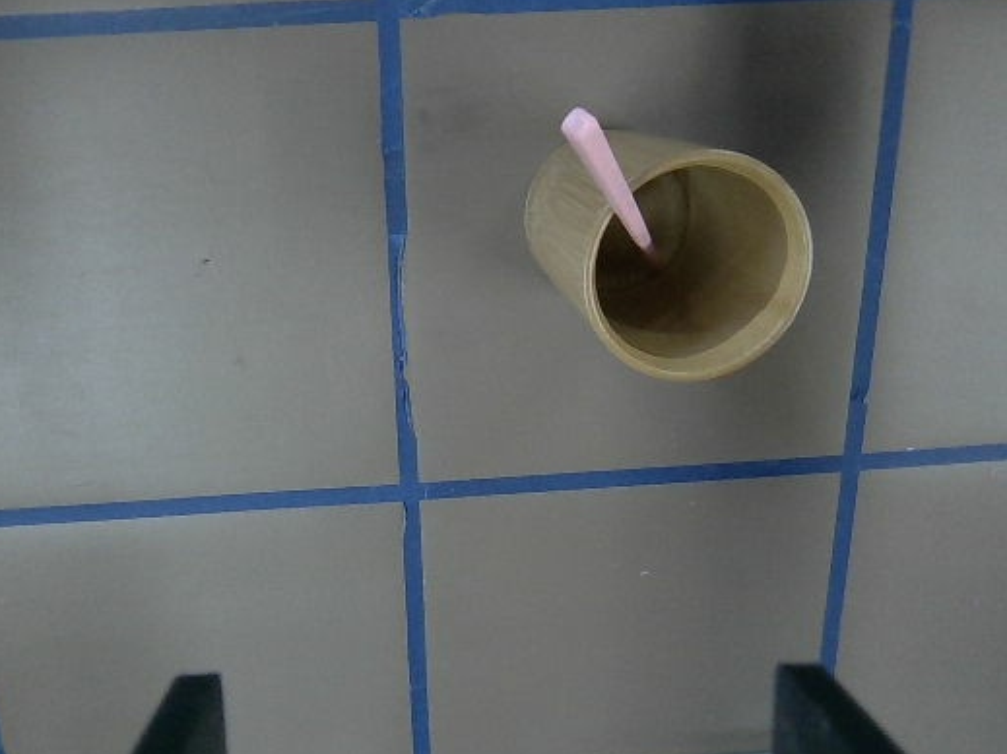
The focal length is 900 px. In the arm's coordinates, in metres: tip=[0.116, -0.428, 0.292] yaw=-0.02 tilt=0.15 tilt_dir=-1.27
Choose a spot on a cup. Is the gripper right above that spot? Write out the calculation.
Cup: pixel (691, 314)
Going straight down, the gripper lands at: (422, 331)
Offset right in the image ≈ 0.108 m
Offset up in the image ≈ 0.020 m
Image right, in the arm's axes = (cos(yaw), sin(yaw)) = (cos(-0.02), sin(-0.02)) = (1.000, -0.020)
Image up, in the arm's axes = (-sin(yaw), cos(yaw)) = (0.020, 1.000)
Move = offset right * image right + offset up * image up = 0.108 * (1.000, -0.020) + 0.020 * (0.020, 1.000) = (0.108, 0.018) m
Target = tip + move = (0.116, -0.428) + (0.108, 0.018) = (0.224, -0.410) m
Distance to move = sqrt(0.108^2 + 0.018^2) = 0.109 m
Lined up (within 0.02 m)? 0.109 >= 0.02, so no
